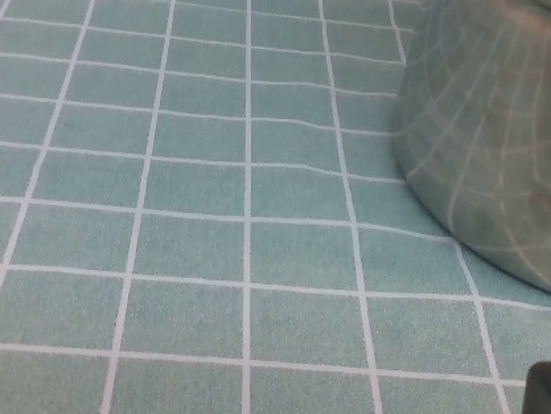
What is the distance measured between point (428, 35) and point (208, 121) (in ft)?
0.424

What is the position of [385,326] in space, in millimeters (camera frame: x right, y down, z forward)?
(46, 50, 333)

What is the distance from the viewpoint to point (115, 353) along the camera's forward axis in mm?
303

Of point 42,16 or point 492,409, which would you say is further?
point 42,16

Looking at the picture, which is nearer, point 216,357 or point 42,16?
point 216,357

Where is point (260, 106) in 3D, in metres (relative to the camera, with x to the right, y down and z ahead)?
(-0.008, -0.057, 0.452)

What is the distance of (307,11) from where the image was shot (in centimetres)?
55.2

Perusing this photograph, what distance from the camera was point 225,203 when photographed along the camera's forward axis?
0.381m

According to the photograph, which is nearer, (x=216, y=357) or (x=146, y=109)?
(x=216, y=357)

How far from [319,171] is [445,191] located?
0.072 meters

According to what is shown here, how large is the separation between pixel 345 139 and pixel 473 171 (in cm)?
10.2

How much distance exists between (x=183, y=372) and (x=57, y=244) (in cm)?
8.7

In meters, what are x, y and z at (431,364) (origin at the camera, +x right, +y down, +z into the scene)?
(0.063, 0.063, 0.320)

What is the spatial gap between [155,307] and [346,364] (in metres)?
0.081

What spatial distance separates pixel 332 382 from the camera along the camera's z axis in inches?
12.06

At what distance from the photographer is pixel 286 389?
0.301 m

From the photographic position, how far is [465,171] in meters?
0.353

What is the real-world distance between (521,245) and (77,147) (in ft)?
0.711

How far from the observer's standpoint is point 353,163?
42.0cm

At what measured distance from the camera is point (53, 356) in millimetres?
299

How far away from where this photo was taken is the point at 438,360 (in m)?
0.322
